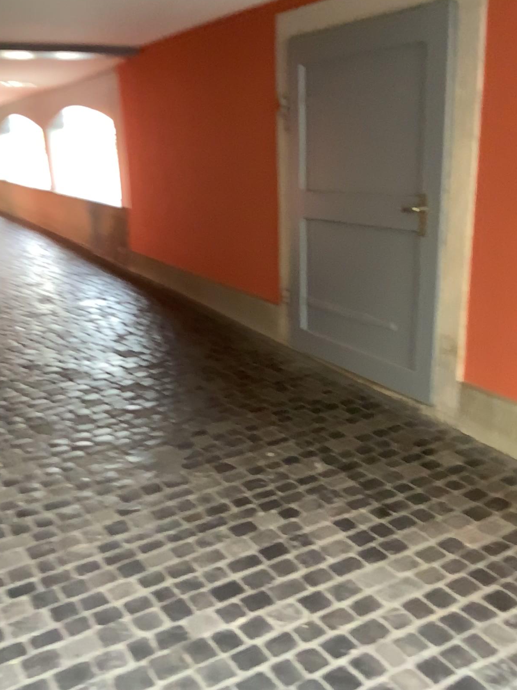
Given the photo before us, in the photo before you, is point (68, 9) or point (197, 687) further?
point (68, 9)

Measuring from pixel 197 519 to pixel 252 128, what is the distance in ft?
9.26

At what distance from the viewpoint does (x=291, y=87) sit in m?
3.95

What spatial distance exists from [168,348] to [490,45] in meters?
2.61

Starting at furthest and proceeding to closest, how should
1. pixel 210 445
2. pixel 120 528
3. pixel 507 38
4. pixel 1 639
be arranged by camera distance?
pixel 210 445
pixel 507 38
pixel 120 528
pixel 1 639

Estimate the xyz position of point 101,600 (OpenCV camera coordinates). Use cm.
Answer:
(-49, 80, 213)

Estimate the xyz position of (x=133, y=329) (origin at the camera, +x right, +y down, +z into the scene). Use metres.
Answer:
(-0.90, -0.11, 4.87)

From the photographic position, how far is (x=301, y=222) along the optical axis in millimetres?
4139

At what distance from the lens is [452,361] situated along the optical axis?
3.24 meters

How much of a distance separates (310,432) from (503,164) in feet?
4.83

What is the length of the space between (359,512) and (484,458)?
0.76 metres

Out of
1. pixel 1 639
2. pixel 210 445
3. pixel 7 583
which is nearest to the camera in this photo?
pixel 1 639

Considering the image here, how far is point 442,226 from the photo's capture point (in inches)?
123

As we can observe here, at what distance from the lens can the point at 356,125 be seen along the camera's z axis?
3.54 metres

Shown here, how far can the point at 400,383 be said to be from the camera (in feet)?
11.8

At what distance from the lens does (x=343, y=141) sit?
12.0 ft

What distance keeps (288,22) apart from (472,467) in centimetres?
266

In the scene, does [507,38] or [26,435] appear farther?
[26,435]

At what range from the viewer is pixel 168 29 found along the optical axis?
193 inches

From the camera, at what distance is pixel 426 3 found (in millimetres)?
2992

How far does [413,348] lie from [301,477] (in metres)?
1.00

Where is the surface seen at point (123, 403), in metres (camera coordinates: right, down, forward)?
(-0.72, 0.31, 3.62)

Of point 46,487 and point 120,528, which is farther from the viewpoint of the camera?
point 46,487
